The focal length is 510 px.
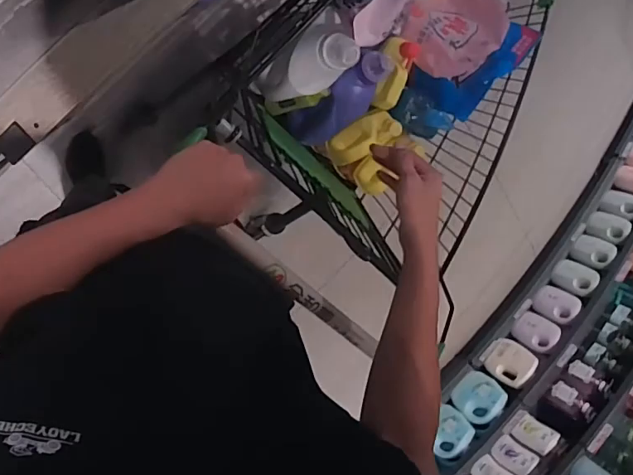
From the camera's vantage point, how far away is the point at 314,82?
814mm

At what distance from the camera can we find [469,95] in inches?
38.89

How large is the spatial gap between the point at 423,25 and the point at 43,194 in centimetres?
106.5

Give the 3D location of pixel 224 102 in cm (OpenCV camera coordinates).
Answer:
(-24.1, -36.1, 131.0)

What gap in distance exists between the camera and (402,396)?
537 millimetres

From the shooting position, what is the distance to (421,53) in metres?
0.94

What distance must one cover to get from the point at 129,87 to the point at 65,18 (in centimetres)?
85.2

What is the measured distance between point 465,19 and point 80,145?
1053 mm

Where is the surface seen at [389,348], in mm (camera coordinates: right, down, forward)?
(88, 128, 579)

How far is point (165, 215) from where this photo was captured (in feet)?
1.51

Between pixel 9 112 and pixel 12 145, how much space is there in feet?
0.14

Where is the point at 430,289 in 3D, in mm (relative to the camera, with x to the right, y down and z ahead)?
(135, 62, 589)

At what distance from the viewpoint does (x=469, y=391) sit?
191.0cm

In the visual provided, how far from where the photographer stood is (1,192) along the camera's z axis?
1.18 meters

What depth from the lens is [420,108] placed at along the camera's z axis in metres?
1.03

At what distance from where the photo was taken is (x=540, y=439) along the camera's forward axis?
163.6 centimetres
